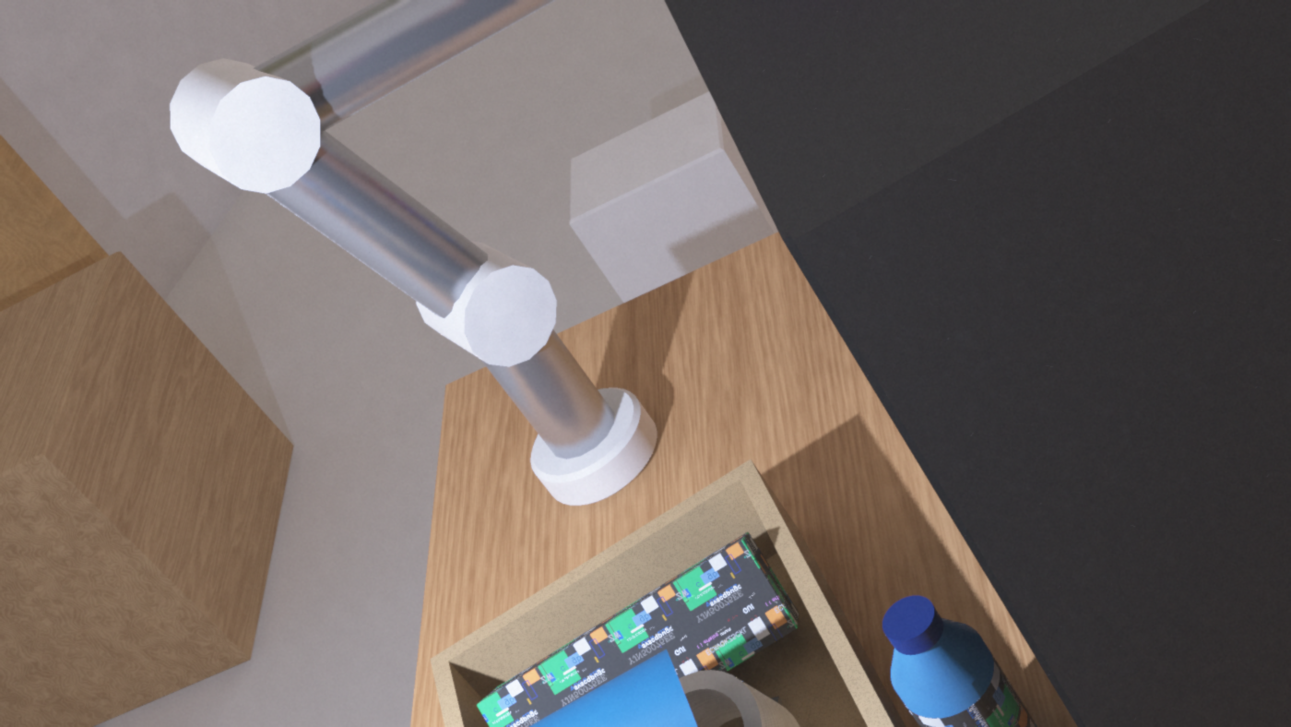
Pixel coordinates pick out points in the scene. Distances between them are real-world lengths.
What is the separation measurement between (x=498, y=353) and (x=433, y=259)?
8.6 cm

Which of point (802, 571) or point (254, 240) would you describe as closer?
point (802, 571)

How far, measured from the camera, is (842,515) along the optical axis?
1237 mm

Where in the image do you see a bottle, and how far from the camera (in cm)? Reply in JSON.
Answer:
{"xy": [948, 671], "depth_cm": 95.3}

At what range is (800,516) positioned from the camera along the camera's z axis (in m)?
1.257

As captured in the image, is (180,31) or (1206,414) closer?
(1206,414)

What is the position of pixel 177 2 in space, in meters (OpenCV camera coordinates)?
(-1.015, -0.783, 3.870)

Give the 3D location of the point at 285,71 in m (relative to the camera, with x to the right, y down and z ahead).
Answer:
(-0.237, -0.192, 1.173)

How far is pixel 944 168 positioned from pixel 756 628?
52.6 centimetres

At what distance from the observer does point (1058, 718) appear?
3.363ft

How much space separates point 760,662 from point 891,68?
560 millimetres

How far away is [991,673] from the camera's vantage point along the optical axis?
3.174 feet

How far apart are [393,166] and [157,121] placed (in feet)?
1.792

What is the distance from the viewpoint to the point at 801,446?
4.300 ft

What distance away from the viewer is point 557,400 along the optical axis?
53.03 inches

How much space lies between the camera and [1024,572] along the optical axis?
2.508 ft

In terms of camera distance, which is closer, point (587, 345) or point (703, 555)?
point (703, 555)

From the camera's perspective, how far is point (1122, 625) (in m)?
0.793
